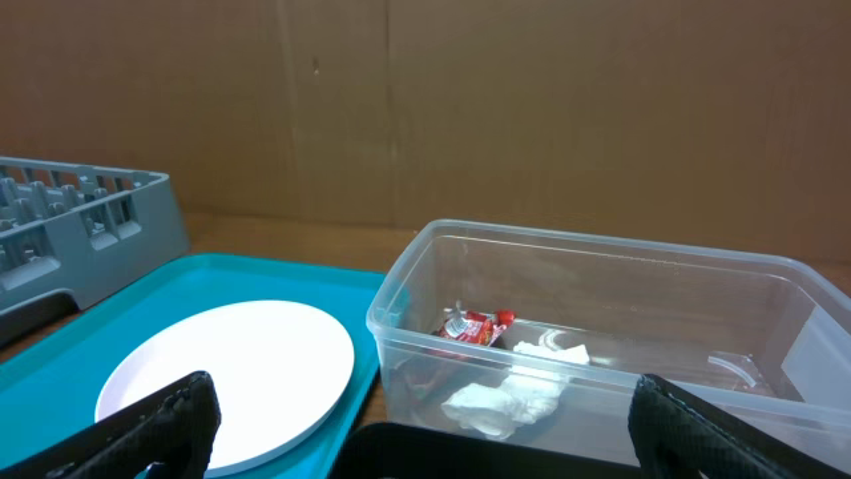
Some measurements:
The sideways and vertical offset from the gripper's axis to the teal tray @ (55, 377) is 30.8 centimetres to the left and 18.3 centimetres down.
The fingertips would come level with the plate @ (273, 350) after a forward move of 23.0 centimetres.
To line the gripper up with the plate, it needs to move 13.2 centimetres to the left.
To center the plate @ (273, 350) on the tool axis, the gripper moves 13.2 centimetres to the left and 17.6 centimetres down.
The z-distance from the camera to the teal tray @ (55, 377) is 35.7 centimetres.
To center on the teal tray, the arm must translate left.
